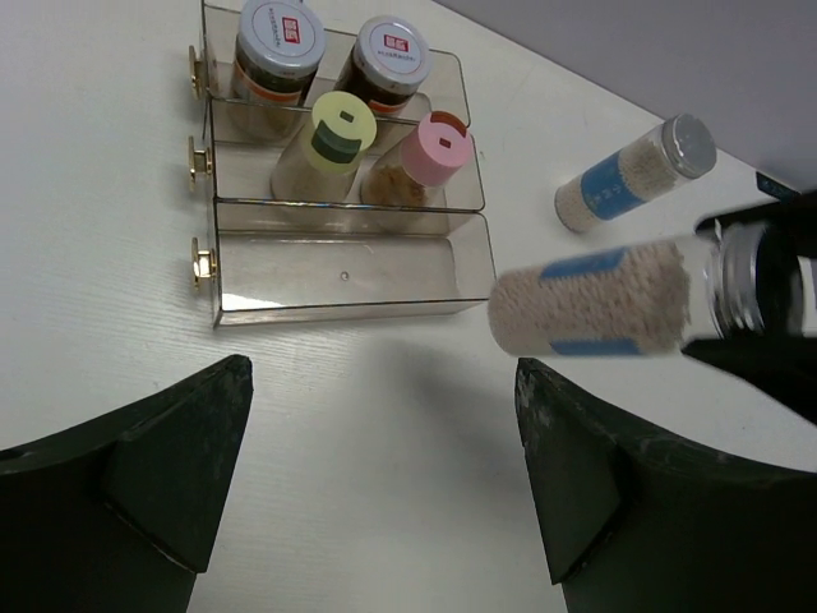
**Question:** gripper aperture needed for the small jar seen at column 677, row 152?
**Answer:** 55 mm

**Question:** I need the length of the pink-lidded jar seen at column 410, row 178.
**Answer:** 86 mm

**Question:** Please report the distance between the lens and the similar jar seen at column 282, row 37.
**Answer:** 350 mm

